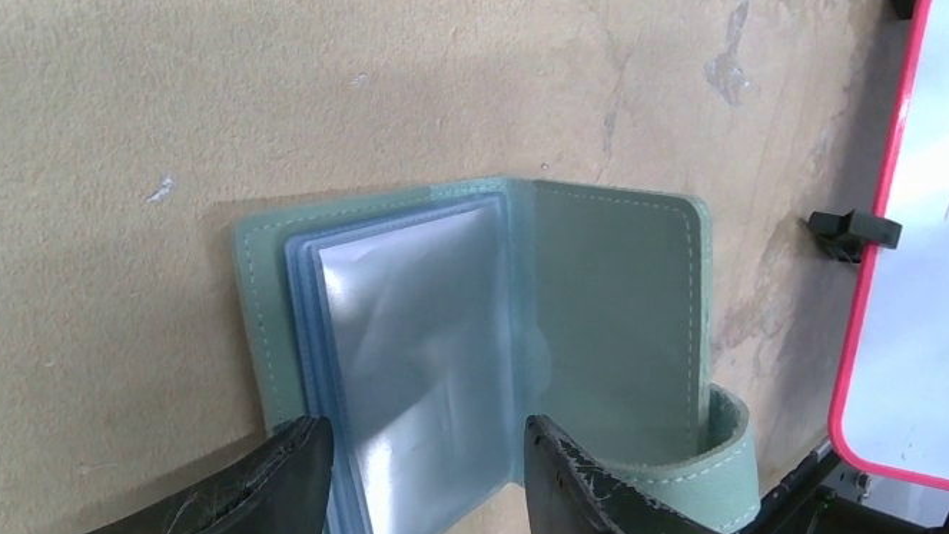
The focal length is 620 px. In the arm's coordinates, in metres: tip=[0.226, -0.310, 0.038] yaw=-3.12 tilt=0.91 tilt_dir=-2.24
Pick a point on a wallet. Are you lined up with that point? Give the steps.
Wallet: at (473, 305)
Going straight down, the gripper lands at: (377, 409)
Error right in the image ≈ 0.035 m
Error up in the image ≈ 0.025 m
Image right, in the arm's axes = (cos(yaw), sin(yaw)) = (cos(-3.12), sin(-3.12)) = (-1.000, -0.022)
Image up, in the arm's axes = (-sin(yaw), cos(yaw)) = (0.022, -1.000)
Move = error right × image right + error up × image up = 0.035 × (-1.000, -0.022) + 0.025 × (0.022, -1.000) = (-0.034, -0.026) m
Goal = tip + move = (0.226, -0.310) + (-0.034, -0.026) = (0.192, -0.336) m
Length of the move = √((-0.034)² + (-0.026)²) = 0.043 m
Lined up (within 0.02 m)? 0.043 ≥ 0.02, so no
